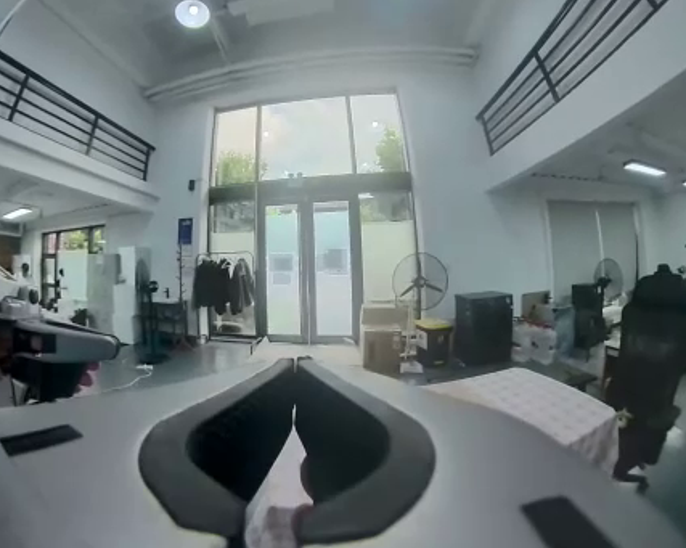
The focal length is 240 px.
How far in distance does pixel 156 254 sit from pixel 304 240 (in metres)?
2.544

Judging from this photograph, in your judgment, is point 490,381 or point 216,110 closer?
point 490,381

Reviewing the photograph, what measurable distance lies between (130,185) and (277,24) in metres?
3.903

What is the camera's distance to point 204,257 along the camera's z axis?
3.363 meters

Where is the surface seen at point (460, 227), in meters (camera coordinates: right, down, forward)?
(1.819, -0.669, 3.571)

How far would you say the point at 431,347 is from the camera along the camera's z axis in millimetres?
2986

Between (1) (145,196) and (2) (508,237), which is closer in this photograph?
(1) (145,196)

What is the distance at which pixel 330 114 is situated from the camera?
3.697 meters

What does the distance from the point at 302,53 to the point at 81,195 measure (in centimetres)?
410.7

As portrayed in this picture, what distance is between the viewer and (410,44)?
3.151m

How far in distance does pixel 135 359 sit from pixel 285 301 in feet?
7.594

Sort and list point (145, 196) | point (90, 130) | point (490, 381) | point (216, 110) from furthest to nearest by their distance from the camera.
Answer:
1. point (216, 110)
2. point (145, 196)
3. point (90, 130)
4. point (490, 381)

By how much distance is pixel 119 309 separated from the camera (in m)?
2.823

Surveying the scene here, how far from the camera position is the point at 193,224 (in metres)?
3.314

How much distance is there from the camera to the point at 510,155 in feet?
9.038

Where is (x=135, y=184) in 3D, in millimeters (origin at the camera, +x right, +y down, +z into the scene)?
(-3009, -1247, 2552)

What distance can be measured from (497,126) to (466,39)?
5.739ft

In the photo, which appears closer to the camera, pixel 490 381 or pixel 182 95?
pixel 490 381

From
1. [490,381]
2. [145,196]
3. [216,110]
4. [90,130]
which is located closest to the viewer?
[490,381]

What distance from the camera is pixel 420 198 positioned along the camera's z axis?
356.9 centimetres

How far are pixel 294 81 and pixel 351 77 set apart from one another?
1037 millimetres

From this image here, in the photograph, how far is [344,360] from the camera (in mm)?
3226

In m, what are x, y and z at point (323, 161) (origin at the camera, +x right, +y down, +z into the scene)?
(-0.282, -1.868, 3.723)
